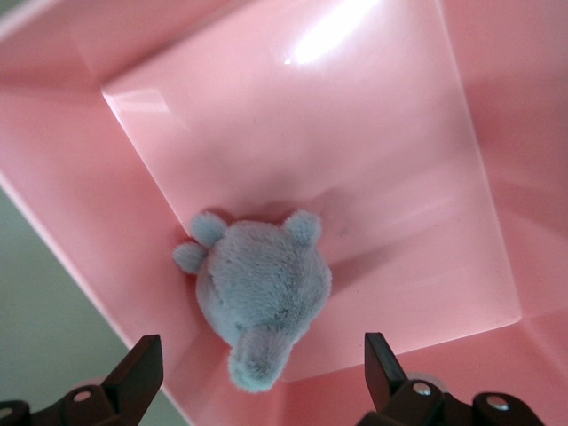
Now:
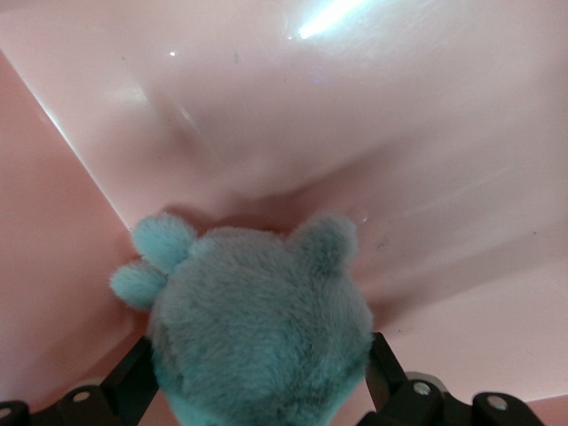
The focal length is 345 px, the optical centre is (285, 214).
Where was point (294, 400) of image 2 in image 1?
[283, 310]
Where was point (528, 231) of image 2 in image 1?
[432, 223]
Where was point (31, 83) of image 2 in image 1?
[126, 133]
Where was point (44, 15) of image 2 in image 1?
[140, 96]
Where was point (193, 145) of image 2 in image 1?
[224, 170]
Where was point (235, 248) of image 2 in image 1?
[251, 232]
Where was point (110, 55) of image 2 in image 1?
[176, 117]
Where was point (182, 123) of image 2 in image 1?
[218, 157]
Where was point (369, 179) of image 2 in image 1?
[332, 191]
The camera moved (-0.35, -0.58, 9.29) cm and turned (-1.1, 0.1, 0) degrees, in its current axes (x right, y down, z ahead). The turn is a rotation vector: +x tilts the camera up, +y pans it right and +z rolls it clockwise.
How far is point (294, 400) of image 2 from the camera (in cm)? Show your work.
Same point in image 1: (283, 310)
Lens distortion: small
With the camera's turn undone = (283, 310) rotated by (1.1, -0.1, 0) degrees = (282, 303)
Disparity in y = 303 − 400 = -97 px
Pixels from centre = 303 − 214 = 89 px
Depth = (focal length × move down − pixels from centre × move ahead) / disparity = (345 × (-0.58) − 89 × 9.29) / (-97) = (-200.1 − 826.81) / (-97) = -1026.91 / (-97) = 10.6 cm
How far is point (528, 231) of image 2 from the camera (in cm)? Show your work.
Same point in image 1: (432, 223)
Lens distortion: small
With the camera's turn undone = (432, 223) rotated by (1.1, -0.1, 0) degrees = (431, 216)
Disparity in x = 431 − 528 = -97 px
Pixels from centre = 431 − 285 = 146 px
Depth = (focal length × move right − pixels from centre × move ahead) / disparity = (345 × (-0.35) − 146 × 9.29) / (-97) = (-120.75 − 1356.34) / (-97) = -1477.09 / (-97) = 15.2 cm
